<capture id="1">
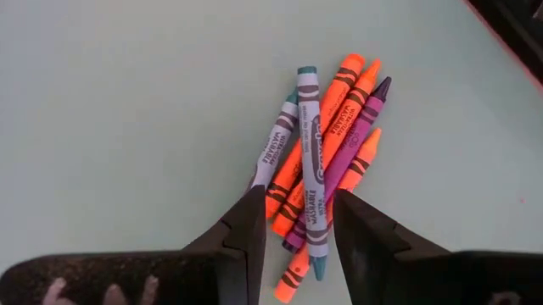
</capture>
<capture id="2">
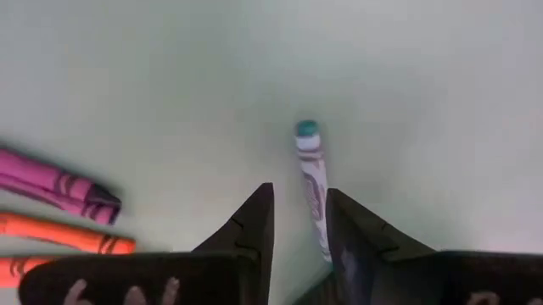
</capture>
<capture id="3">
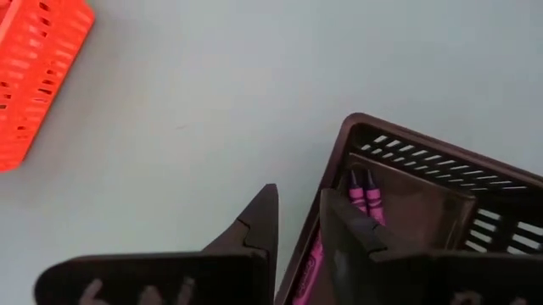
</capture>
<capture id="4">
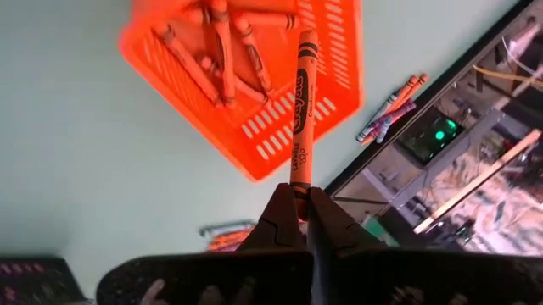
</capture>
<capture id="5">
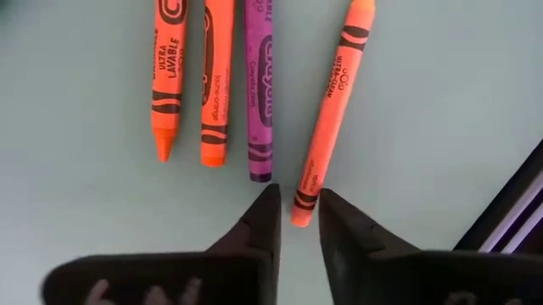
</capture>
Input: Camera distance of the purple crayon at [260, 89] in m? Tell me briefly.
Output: Its depth is about 0.088m.
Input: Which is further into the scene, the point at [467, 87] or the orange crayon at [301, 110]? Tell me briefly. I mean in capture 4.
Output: The farther one is the point at [467, 87].
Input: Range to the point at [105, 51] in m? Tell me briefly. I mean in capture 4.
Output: It's about 0.149m away.
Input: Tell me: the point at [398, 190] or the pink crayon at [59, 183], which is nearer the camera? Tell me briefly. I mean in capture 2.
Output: Pretty sure it's the pink crayon at [59, 183].
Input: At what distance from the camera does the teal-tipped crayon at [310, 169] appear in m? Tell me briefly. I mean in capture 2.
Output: The depth is 0.116m.
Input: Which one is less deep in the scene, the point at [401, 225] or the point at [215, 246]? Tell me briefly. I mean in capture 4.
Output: The point at [215, 246] sits closer.
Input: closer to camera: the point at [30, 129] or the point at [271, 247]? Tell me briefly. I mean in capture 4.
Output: The point at [271, 247] is nearer.
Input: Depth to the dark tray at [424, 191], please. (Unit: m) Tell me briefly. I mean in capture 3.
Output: It's about 0.173m away.
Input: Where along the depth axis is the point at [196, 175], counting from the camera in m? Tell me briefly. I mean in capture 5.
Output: 0.099m.
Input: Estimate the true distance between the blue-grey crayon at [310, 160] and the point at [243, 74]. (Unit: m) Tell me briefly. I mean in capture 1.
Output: Roughly 0.050m in a straight line.
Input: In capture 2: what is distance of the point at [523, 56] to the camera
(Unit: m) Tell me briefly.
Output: Approximately 0.103m.
